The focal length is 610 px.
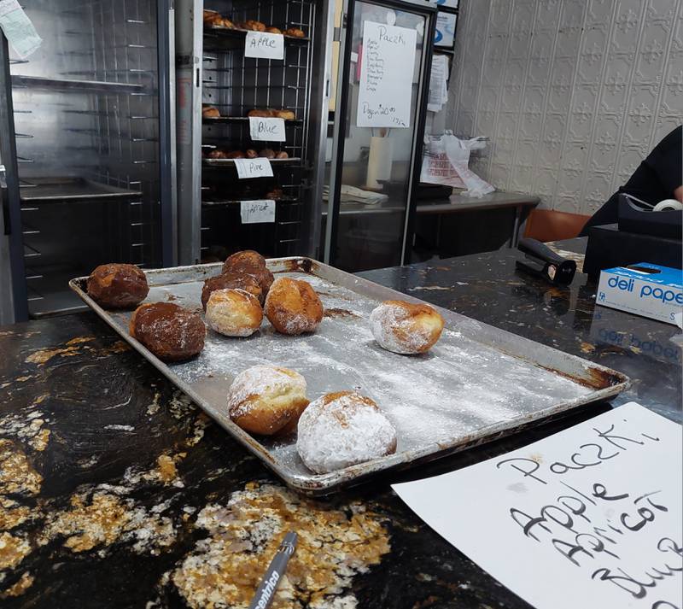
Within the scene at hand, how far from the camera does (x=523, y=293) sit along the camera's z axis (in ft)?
5.43

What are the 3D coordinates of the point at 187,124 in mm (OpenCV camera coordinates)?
(-719, -840, 2822)

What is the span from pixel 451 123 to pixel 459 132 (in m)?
0.12

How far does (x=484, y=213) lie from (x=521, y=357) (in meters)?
3.58

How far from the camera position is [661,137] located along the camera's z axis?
12.1ft

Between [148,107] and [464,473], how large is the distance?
8.67ft

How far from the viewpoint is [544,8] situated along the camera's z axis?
13.6 ft

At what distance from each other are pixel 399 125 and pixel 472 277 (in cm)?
219

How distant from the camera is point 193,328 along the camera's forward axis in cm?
98

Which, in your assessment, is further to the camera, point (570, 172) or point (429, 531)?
point (570, 172)

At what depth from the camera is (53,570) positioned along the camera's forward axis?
53 centimetres

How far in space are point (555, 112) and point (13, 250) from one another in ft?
11.5

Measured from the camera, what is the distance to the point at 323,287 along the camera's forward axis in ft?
4.95

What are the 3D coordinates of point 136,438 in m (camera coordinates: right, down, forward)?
(-0.26, 0.17, 0.76)

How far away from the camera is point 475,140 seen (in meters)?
4.55

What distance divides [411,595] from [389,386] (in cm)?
45

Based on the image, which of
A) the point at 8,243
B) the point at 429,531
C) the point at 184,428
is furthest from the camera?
the point at 8,243

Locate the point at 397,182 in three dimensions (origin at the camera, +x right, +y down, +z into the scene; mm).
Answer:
(360, -786, 3896)

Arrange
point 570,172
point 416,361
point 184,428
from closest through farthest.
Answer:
point 184,428 → point 416,361 → point 570,172

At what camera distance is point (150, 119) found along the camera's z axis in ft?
9.37

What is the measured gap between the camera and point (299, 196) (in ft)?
11.5

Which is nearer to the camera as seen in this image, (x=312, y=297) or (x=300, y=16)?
(x=312, y=297)

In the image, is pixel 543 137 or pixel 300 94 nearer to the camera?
pixel 300 94
